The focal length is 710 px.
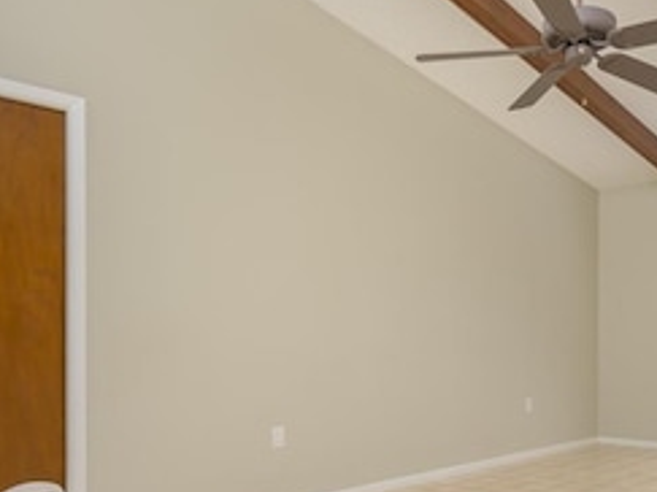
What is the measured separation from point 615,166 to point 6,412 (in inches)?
207

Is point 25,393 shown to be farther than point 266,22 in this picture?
No

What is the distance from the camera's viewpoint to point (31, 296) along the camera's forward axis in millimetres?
3729

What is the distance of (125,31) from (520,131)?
11.1ft

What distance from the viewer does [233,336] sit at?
4315 millimetres

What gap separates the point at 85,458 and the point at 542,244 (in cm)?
428

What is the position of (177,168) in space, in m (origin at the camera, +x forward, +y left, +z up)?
(4.21, 0.76, 0.39)

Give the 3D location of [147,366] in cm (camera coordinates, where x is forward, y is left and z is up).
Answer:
(399, 91, -66)

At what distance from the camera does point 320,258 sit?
4760mm

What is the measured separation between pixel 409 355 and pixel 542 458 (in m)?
1.93

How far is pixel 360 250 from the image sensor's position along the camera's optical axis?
197 inches

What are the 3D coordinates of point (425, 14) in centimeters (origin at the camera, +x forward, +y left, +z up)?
(475, -68, 146)

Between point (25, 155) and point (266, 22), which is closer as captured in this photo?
point (25, 155)

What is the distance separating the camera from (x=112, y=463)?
3.82m

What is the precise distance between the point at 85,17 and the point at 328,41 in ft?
5.01

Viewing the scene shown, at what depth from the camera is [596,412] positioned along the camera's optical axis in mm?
6807

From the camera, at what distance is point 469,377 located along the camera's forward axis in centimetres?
563

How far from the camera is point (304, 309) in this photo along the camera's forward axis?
465 centimetres

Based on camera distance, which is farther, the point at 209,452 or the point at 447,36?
the point at 447,36

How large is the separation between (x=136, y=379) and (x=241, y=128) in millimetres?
1564

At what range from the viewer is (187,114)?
4285 millimetres
